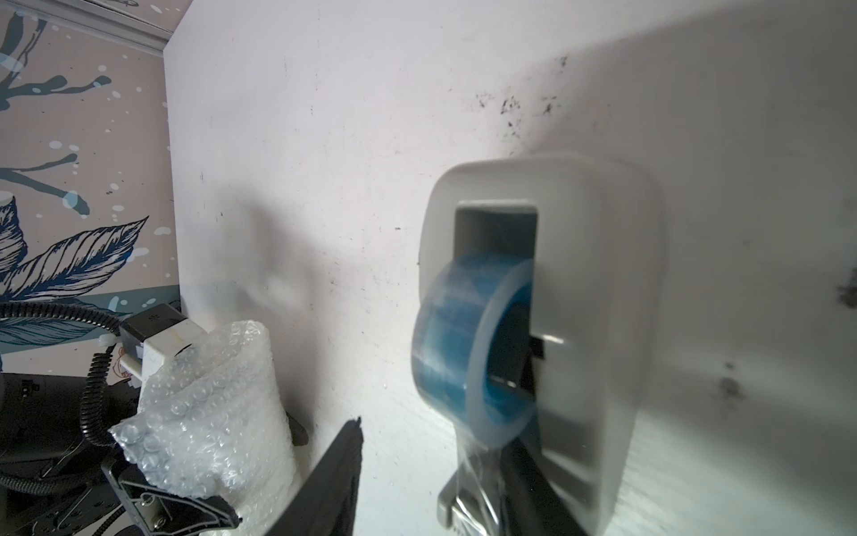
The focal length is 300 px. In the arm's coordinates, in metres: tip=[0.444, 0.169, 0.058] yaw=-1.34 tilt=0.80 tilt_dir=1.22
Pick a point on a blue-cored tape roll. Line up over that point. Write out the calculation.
Blue-cored tape roll: pixel (480, 283)
Going straight down, the gripper lands at: (499, 385)
Offset right in the image: about 0.024 m (measured in the arm's xy plane; from this camera angle, the point appears left of the landing spot)
Offset up in the image: about 0.048 m
Image right, in the arm's axes = (cos(yaw), sin(yaw)) = (cos(-1.34), sin(-1.34)) = (0.229, -0.973)
Image up, in the arm's axes = (-sin(yaw), cos(yaw)) = (0.973, 0.229)
Move = offset right * image right + offset up * image up = 0.024 * (0.229, -0.973) + 0.048 * (0.973, 0.229) = (0.052, -0.012) m
Goal = tip + move = (0.444, 0.169) + (0.052, -0.012) = (0.496, 0.157) m
Length of the move = sqrt(0.052^2 + (-0.012)^2) = 0.053 m
Lined up before moving (within 0.02 m)? 0.053 >= 0.02, so no
